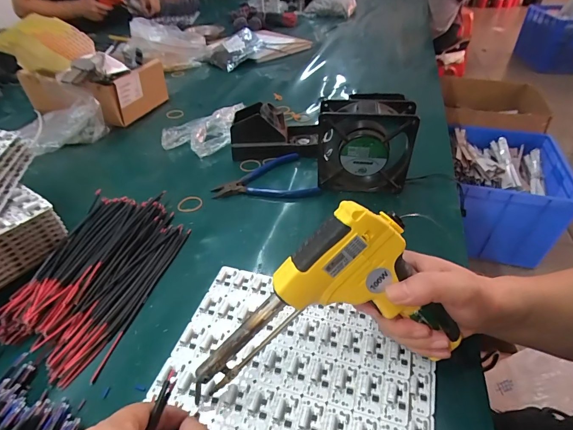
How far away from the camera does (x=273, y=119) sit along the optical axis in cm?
52.3

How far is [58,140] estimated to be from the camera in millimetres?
598

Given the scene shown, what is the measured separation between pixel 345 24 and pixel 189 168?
1.11 meters

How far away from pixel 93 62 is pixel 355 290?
1.908 ft

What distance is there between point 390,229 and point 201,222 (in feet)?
0.94

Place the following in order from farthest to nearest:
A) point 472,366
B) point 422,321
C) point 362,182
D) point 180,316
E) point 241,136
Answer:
point 241,136
point 362,182
point 180,316
point 472,366
point 422,321

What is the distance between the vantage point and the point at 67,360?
294mm

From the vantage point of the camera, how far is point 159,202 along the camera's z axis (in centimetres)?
46.0

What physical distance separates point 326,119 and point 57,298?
1.130 feet

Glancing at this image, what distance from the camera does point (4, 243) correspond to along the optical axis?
0.36m

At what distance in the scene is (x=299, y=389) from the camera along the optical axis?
0.838ft

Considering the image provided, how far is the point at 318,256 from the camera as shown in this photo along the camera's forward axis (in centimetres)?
21.0

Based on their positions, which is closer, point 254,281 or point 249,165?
point 254,281

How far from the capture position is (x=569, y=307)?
28.1 centimetres

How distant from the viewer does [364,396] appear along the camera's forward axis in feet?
0.81

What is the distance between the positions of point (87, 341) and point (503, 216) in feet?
4.59

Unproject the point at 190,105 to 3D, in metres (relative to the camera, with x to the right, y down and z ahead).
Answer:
(-0.217, -0.246, 0.759)

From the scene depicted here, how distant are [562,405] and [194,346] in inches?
22.72

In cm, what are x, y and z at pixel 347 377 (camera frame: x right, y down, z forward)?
(4.9, 13.0, 26.0)

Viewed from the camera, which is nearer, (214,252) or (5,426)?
(5,426)

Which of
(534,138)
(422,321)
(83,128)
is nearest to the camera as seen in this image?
(422,321)

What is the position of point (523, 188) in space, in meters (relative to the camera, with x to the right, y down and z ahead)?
(0.969, -0.108, 1.325)

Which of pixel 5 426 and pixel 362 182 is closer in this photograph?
pixel 5 426
